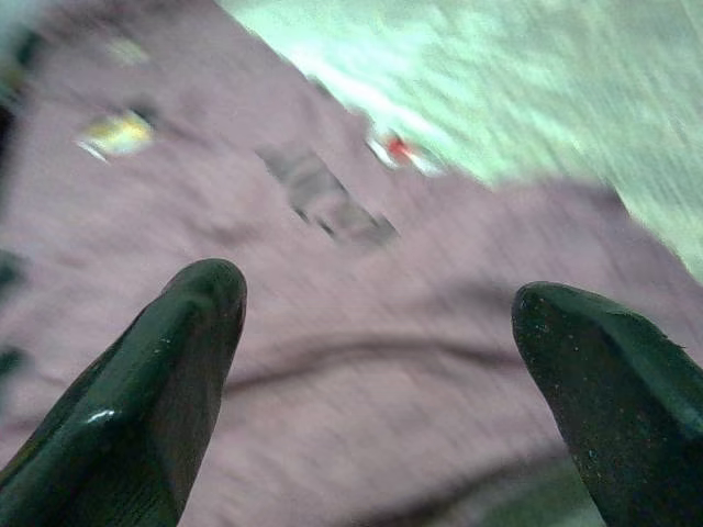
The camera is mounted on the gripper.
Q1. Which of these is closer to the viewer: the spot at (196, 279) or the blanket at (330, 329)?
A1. the spot at (196, 279)

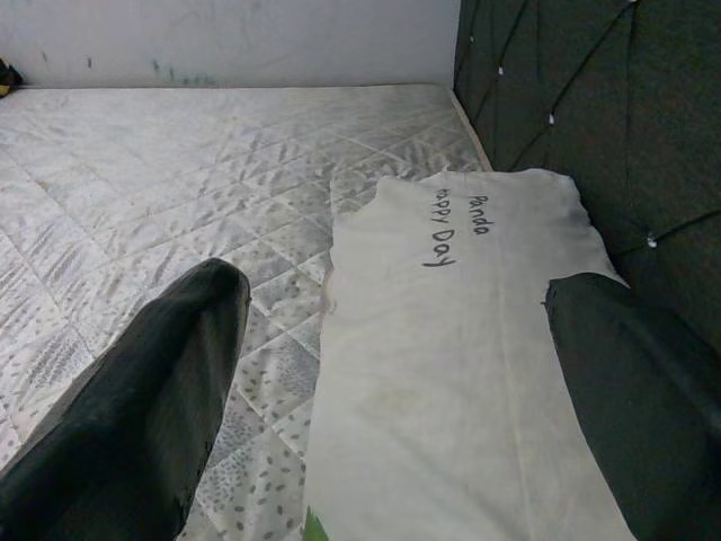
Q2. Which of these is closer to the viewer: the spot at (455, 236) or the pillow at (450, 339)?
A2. the pillow at (450, 339)

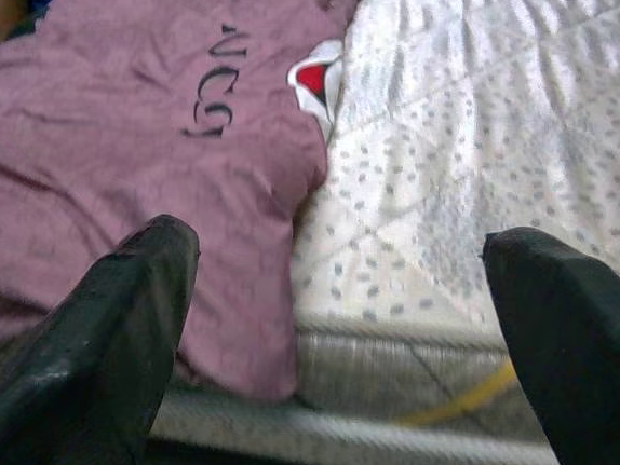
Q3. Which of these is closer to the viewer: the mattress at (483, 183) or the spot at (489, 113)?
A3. the mattress at (483, 183)

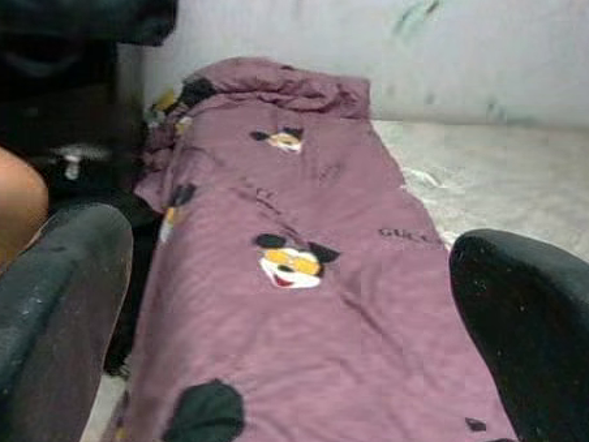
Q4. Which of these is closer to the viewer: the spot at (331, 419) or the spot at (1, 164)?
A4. the spot at (331, 419)

